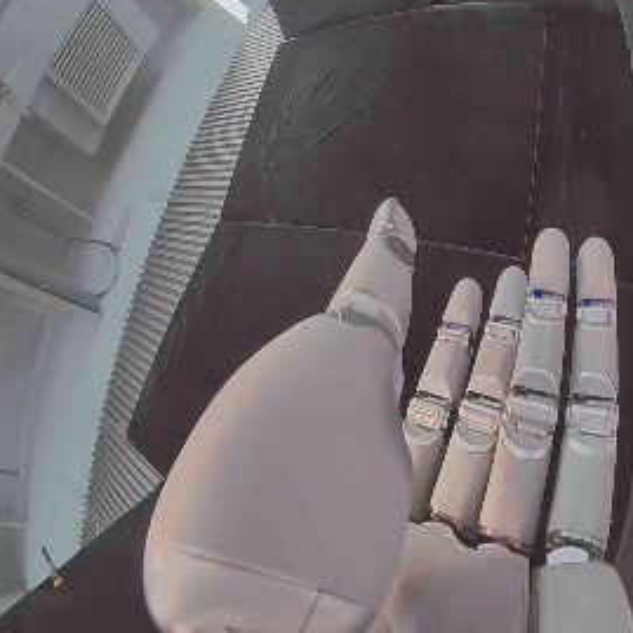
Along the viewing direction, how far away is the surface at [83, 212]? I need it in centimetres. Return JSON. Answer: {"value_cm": 157.9}
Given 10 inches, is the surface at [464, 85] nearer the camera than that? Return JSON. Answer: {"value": false}
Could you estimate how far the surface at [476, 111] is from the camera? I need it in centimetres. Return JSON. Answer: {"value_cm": 73.6}
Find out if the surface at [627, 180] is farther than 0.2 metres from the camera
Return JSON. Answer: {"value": true}
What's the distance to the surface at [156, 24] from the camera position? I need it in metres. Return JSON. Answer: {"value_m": 1.694}
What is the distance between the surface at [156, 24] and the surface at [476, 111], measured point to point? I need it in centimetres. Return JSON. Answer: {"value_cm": 211.6}
